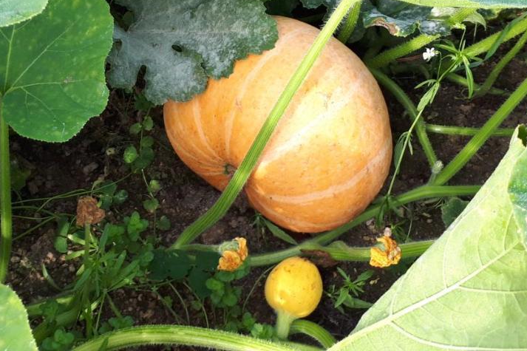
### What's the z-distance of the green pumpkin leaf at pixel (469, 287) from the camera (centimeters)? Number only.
91.1

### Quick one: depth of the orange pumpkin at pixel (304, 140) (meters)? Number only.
1.144

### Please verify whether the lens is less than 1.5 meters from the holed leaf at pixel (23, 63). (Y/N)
Y

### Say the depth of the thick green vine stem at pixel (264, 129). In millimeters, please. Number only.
1098

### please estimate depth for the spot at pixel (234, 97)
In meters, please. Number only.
1.170

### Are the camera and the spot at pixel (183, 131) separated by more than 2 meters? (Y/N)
N

